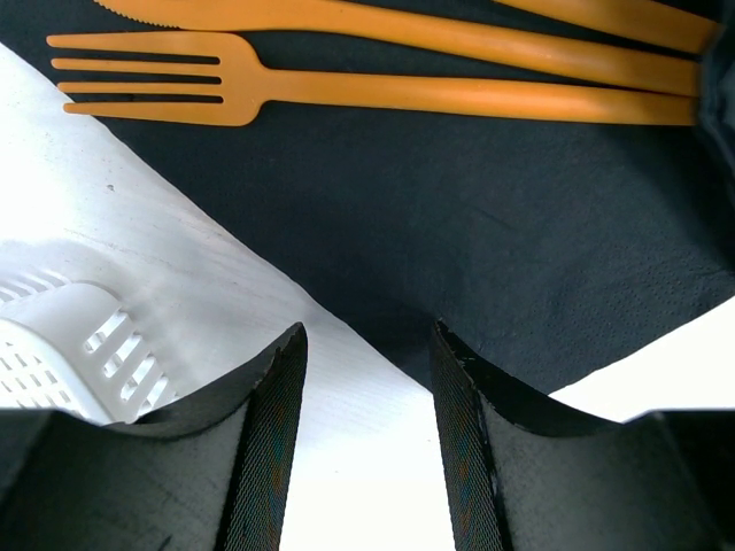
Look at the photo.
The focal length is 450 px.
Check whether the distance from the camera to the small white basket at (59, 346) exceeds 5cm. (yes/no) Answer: Yes
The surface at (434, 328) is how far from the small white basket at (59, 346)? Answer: 10.7cm
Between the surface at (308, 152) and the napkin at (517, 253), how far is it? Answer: 7.0cm
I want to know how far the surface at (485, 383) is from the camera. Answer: 9.2cm
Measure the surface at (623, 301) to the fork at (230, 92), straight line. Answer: 13.4cm
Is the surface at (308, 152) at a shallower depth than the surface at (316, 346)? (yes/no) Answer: Yes
